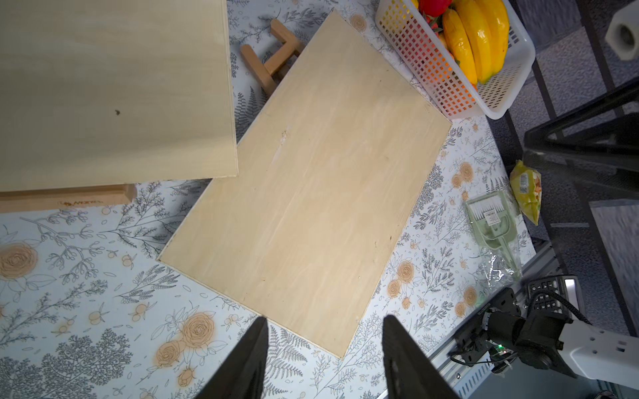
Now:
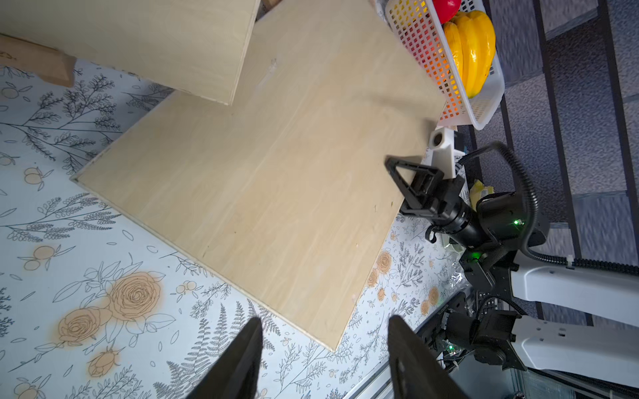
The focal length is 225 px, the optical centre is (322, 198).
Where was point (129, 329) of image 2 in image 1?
[198, 353]
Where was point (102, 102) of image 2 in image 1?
[156, 199]
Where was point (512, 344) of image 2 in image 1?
[559, 352]
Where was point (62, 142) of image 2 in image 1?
[138, 234]
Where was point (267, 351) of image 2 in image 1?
[300, 363]
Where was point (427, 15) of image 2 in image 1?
[414, 20]
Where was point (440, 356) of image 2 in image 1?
[486, 356]
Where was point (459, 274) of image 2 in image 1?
[499, 271]
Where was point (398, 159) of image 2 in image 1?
moved
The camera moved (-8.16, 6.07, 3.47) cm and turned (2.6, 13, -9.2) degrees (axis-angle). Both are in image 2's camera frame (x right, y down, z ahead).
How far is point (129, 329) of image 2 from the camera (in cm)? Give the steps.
Same point in image 1: (198, 353)
Lens distortion: small, but non-square pixels can throw off triangulation
Estimated depth: about 22.1 cm
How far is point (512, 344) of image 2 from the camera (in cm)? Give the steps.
Same point in image 1: (559, 352)
Lens distortion: small, but non-square pixels can throw off triangulation
Estimated depth: about 38.2 cm
